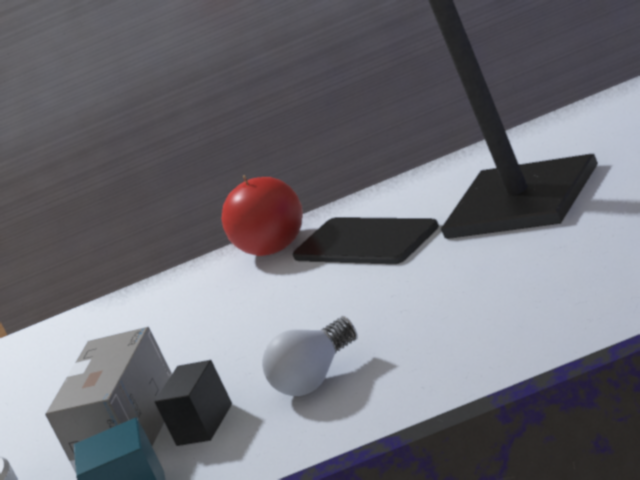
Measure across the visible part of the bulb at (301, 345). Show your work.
Real span ~ 5.0 cm
Edges: (284, 332), (329, 367)
Span in the image = sqrt((329 - 284)**2 + (367 - 332)**2) = 57 px
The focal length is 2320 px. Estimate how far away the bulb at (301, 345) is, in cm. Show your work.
Depth = focal length * real span / span in the image = 2320 * 5.0 / 57 = 203.5 cm
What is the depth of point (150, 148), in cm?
268.4
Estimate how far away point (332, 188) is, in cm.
272.4
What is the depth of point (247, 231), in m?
2.294
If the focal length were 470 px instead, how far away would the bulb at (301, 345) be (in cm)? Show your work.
Depth = focal length * real span / span in the image = 470 * 5.0 / 57 = 41.2 cm
